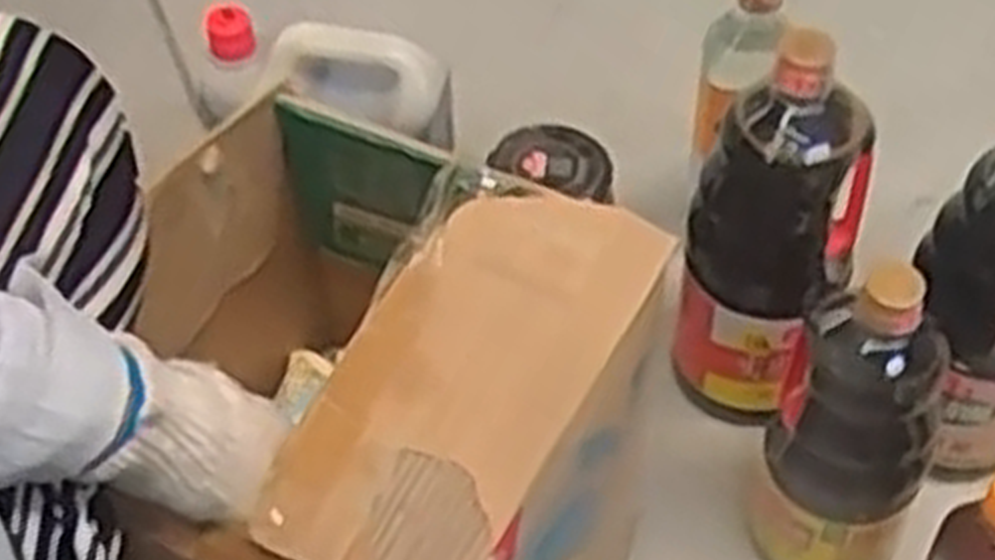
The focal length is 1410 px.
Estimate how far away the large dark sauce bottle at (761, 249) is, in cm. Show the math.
Opposite edges: (818, 30), (729, 421)
True span ≈ 26.1 cm
Apparent span = √((818 − 729)² + (421 − 30)²) = 401 px
Depth = focal length × true span ÷ apparent span = 1410 × 26.1 ÷ 401 = 91.8 cm
